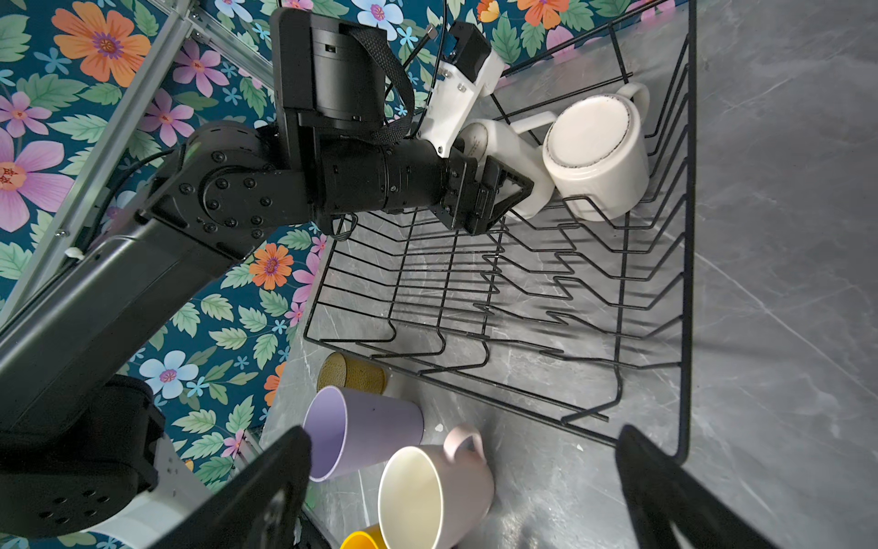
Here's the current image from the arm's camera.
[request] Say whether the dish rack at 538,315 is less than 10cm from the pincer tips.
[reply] no
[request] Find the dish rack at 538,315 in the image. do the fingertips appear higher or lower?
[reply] In the image, the fingertips appear lower than the dish rack at 538,315.
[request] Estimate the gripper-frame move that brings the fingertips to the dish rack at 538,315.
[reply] It's 9.7cm right, 11.9cm down and 23.7cm forward in the gripper's frame.
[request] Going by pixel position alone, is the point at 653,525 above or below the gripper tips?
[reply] In the image, the point at 653,525 is below the gripper tips.
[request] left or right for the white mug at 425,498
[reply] Left, no doubt.
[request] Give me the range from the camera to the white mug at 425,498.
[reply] I'd say 32.3cm.
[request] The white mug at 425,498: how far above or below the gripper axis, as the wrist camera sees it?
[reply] A correction of 25.9cm down.
